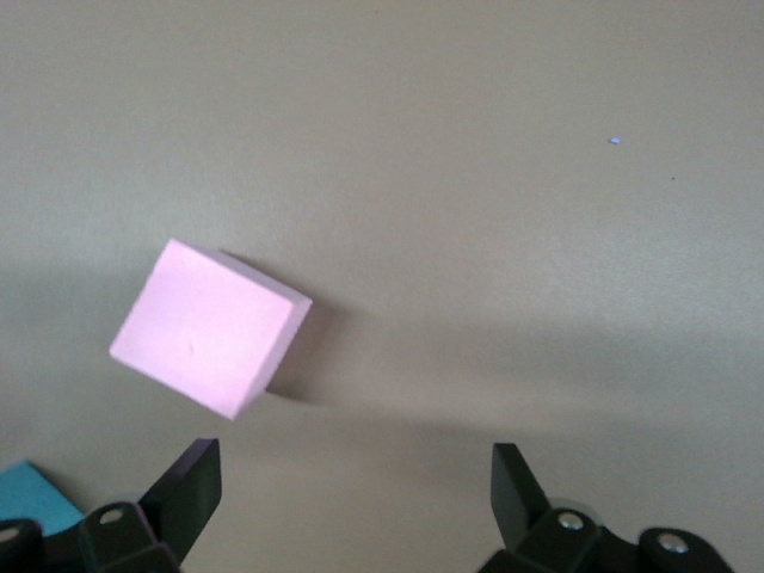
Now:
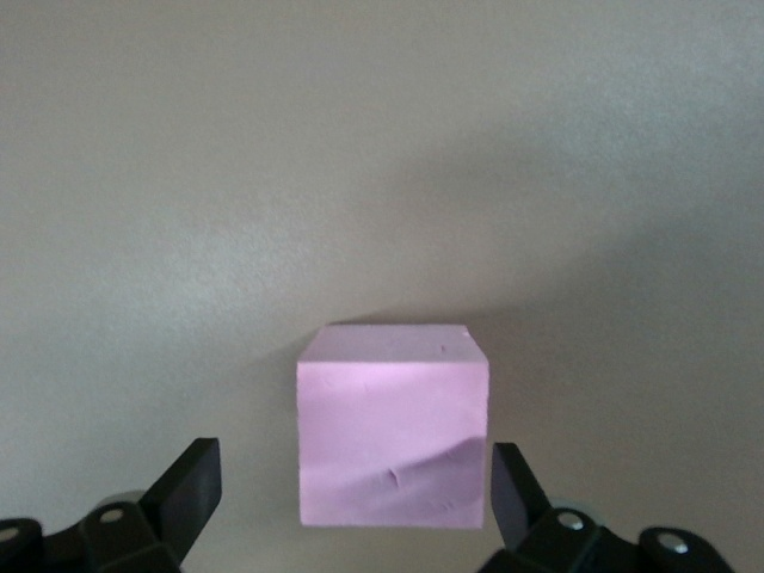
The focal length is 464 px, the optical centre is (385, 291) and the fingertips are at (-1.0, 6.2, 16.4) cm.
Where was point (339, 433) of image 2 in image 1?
[172, 301]
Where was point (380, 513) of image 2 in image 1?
[167, 371]
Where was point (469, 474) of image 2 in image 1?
[243, 374]
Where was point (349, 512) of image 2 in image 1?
[145, 360]
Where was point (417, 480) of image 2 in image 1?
[205, 360]
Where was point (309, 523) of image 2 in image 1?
[114, 354]
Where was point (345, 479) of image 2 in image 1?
[158, 335]
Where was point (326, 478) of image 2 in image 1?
[145, 328]
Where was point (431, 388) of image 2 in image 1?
[250, 301]
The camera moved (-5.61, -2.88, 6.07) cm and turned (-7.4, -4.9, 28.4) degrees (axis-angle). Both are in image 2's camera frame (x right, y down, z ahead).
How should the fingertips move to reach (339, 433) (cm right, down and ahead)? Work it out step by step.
Match in image 1: (172, 301)
Lens distortion: small
Without the rotation = (172, 301) rotated by (7.4, 4.9, -28.4) degrees = (233, 331)
Disparity in x = 233 - 339 = -106 px
Pixels from centre = 233 - 385 = -152 px
Depth = (focal length * move right - pixels from centre * move ahead) / disparity = (464 * (-5.61) - (-152) * 6.07) / (-106) = (-2603.04 - (-922.64)) / (-106) = -1680.4 / (-106) = 15.9 cm
Right of the camera = (x - centre x) * depth / focal length = (339 - 385) * 15.9 / 464 = -1.6 cm
Down from the camera = (y - centre y) * depth / focal length = (433 - 291) * 15.9 / 464 = 4.9 cm
From the fingertips = (right, down, depth) - fingertips = (-1.6, 4.9, 15.9) - (-1.0, 6.2, 16.4) = (-0.6, -1.3, -0.5) cm
Between the fingers? maybe
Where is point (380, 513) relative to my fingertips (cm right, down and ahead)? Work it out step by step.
Match in image 1: (167, 371)
Lens distortion: small
Without the rotation = (167, 371) rotated by (7.4, 4.9, -28.4) degrees = (263, 390)
Disparity in y = 390 - 513 = -123 px
Pixels from centre = 390 - 291 = 99 px
Depth = (focal length * move down - pixels from centre * move ahead) / disparity = (464 * (-2.88) - 99 * 6.07) / (-123) = (-1336.32 - 600.93) / (-123) = -1937.25 / (-123) = 15.8 cm
Right of the camera = (x - centre x) * depth / focal length = (380 - 385) * 15.8 / 464 = -0.2 cm
Down from the camera = (y - centre y) * depth / focal length = (513 - 291) * 15.8 / 464 = 7.6 cm
From the fingertips = (right, down, depth) - fingertips = (-0.2, 7.6, 15.8) - (-1.0, 6.2, 16.4) = (0.8, 1.4, -0.6) cm
Between the fingers? maybe
